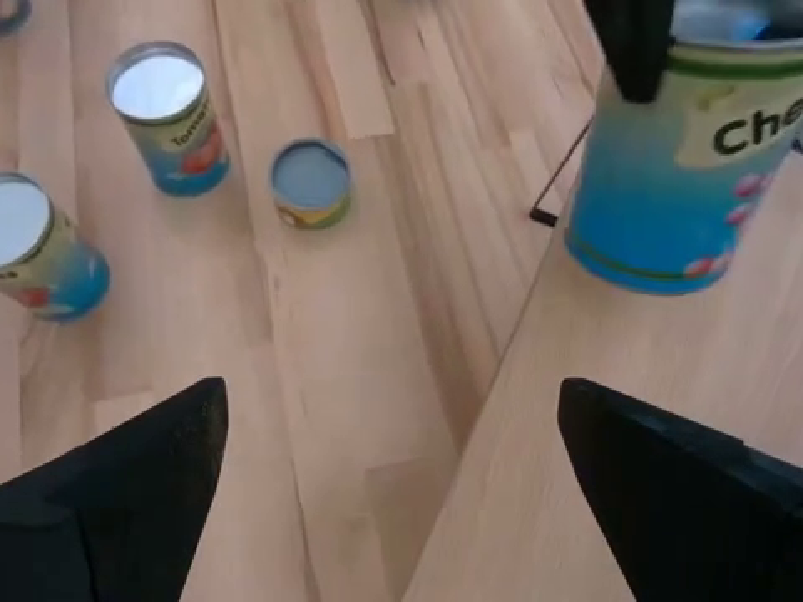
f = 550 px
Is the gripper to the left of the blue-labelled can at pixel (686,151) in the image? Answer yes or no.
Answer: yes
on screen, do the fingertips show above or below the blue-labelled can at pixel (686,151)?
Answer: below
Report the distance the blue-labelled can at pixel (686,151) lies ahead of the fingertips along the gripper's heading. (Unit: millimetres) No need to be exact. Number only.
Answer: 99
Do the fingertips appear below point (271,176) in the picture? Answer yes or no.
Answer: yes
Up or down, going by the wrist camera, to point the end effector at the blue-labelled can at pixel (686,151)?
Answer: up
